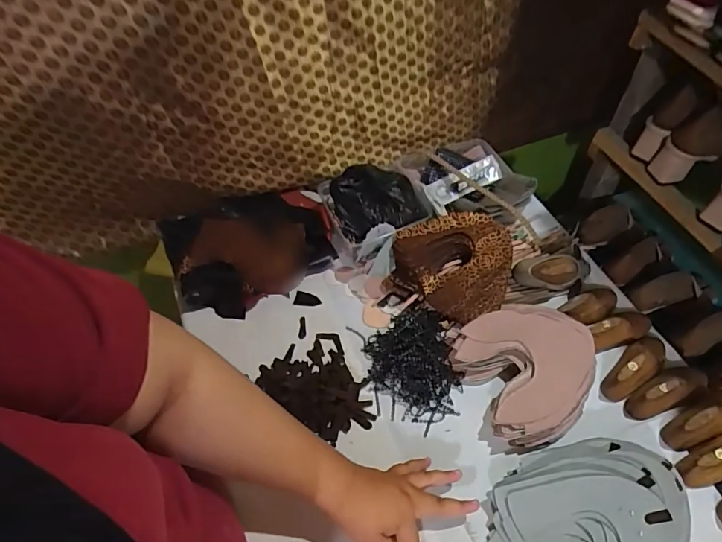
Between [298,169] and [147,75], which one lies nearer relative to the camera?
[147,75]

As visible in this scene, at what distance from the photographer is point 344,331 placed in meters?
0.720

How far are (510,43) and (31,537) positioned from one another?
0.944 metres

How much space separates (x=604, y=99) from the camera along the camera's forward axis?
1.068 m

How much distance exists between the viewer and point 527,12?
83.3cm

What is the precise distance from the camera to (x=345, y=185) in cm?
79.0

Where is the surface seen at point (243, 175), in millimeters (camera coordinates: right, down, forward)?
(-205, -167, 864)

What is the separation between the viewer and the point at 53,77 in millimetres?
664

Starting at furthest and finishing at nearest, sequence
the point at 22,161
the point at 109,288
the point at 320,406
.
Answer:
the point at 22,161, the point at 320,406, the point at 109,288

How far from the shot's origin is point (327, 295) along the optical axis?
770mm

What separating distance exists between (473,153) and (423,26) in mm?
249

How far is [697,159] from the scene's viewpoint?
0.722 meters

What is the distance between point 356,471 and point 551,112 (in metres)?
0.907

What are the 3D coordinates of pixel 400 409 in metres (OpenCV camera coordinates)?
(0.059, 0.199, 0.632)

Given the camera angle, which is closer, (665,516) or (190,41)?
(665,516)

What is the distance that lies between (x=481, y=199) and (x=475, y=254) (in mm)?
178

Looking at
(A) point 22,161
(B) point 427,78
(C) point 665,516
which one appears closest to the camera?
(C) point 665,516

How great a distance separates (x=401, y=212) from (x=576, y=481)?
484 mm

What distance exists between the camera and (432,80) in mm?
852

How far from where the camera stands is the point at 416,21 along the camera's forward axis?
0.763 meters

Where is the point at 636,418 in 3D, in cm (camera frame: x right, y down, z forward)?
(40.0, 21.3, 60.8)

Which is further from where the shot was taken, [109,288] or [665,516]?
[665,516]

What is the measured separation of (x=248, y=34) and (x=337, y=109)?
188mm
